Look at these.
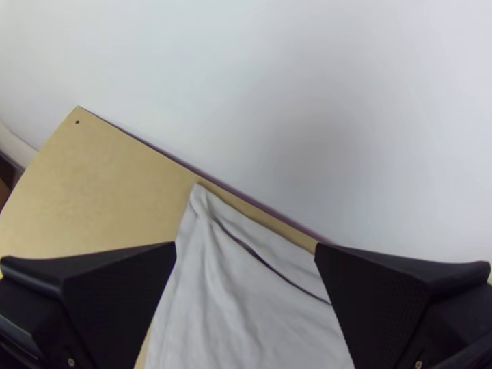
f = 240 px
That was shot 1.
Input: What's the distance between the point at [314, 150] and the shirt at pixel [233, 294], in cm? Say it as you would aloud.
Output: Twenty-three centimetres
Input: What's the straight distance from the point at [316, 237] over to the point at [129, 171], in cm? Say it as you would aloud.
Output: Thirty-eight centimetres
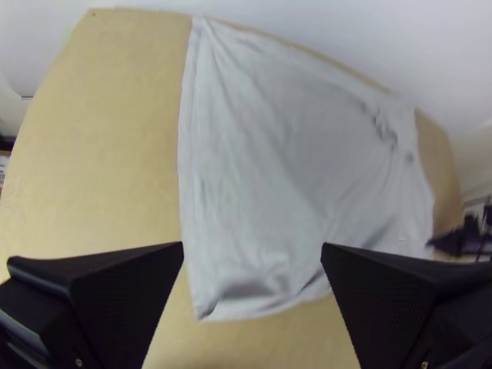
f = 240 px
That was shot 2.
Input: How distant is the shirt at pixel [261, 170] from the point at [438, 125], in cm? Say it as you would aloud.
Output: Eighty-three centimetres
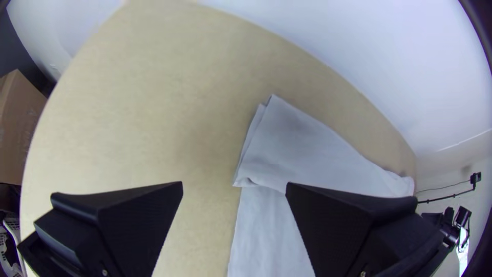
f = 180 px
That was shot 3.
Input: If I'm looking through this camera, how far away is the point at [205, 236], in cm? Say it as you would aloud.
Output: Seventeen centimetres
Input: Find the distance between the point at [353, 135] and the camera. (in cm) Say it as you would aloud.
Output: Thirty-one centimetres
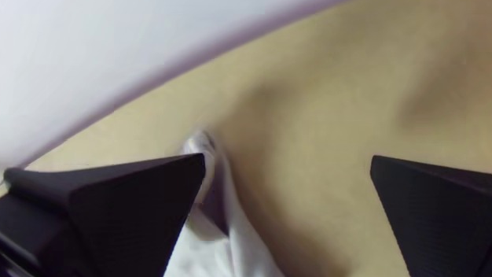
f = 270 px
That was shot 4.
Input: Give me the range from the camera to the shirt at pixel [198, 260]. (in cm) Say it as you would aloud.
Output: Sixteen centimetres
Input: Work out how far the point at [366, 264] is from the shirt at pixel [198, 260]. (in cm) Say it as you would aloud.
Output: Ten centimetres
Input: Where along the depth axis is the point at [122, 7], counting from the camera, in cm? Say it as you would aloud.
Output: Fifteen centimetres
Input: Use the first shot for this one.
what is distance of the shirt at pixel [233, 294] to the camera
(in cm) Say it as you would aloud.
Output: Thirty-two centimetres
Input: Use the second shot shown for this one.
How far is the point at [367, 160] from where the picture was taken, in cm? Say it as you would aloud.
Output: Forty-three centimetres
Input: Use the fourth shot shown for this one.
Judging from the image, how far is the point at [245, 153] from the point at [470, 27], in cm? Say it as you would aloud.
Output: Sixteen centimetres
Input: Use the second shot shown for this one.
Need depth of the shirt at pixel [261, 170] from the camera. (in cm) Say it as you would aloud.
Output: Thirty-four centimetres
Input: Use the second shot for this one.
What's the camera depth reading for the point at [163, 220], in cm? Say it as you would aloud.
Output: Twenty-seven centimetres
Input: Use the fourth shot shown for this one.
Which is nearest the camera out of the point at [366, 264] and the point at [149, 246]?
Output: The point at [149, 246]
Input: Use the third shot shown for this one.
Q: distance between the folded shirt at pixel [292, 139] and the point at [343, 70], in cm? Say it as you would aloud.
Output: Twenty-seven centimetres
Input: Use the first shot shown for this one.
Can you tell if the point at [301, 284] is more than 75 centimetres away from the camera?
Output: Nope
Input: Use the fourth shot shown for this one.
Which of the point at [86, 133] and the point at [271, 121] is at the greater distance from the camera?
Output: The point at [86, 133]
